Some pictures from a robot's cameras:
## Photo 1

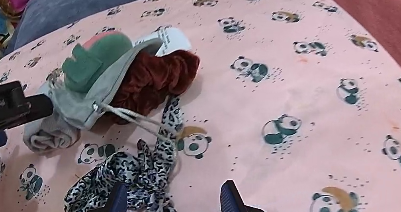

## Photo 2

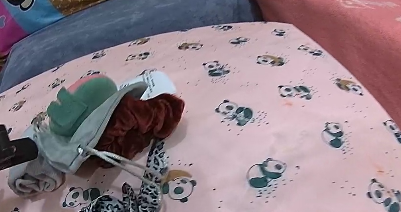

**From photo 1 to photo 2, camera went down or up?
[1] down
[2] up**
2

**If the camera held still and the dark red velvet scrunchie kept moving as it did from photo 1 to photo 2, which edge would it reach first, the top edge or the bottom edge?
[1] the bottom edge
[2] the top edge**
1

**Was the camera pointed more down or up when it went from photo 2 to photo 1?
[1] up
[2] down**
2

